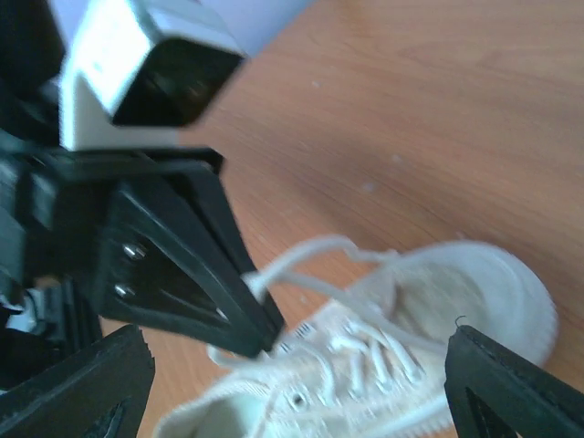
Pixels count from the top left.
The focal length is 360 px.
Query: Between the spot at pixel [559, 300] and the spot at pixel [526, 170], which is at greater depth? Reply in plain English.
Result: the spot at pixel [526, 170]
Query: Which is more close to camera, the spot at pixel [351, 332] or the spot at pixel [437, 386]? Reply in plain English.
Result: The spot at pixel [437, 386].
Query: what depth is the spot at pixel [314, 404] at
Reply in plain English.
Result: I'd estimate 7.4 inches.
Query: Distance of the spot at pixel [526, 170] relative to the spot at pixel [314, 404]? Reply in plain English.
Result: Estimated: 9.1 inches.
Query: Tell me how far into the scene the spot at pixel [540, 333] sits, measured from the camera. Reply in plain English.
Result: The depth is 7.2 inches.
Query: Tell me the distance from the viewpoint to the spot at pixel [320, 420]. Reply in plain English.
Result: The camera is 7.3 inches from the spot at pixel [320, 420].
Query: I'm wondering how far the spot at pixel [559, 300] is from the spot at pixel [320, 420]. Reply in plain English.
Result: It comes to 6.3 inches.
